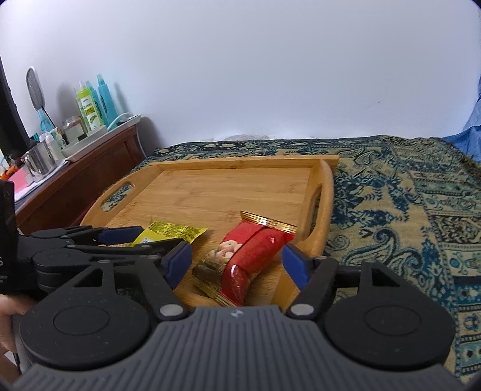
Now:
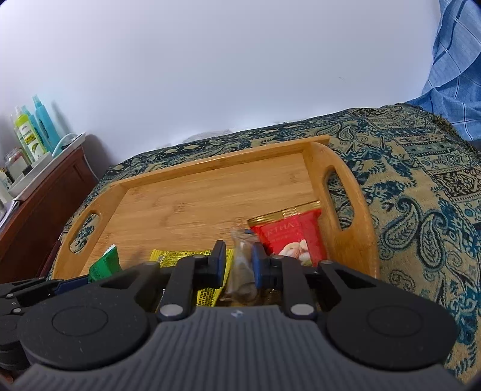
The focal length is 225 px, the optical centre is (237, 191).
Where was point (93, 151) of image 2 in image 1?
[146, 132]
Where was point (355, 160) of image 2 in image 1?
[358, 184]
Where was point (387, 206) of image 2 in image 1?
[365, 233]
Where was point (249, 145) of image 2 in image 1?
[274, 153]
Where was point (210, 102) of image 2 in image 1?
[253, 108]
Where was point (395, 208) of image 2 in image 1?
[372, 237]
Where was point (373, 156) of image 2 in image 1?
[374, 183]
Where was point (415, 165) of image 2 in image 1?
[417, 201]
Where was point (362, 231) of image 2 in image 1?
[310, 244]
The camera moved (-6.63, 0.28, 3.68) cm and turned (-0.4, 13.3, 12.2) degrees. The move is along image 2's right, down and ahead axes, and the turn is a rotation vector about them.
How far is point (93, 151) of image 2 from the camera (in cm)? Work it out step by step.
Match in image 1: (146, 132)
Lens distortion: too large to triangulate
Depth ≈ 59.4 cm
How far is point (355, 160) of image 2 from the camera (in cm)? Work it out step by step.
Match in image 1: (358, 184)
Lens distortion: too large to triangulate
Depth ≈ 27.1 cm
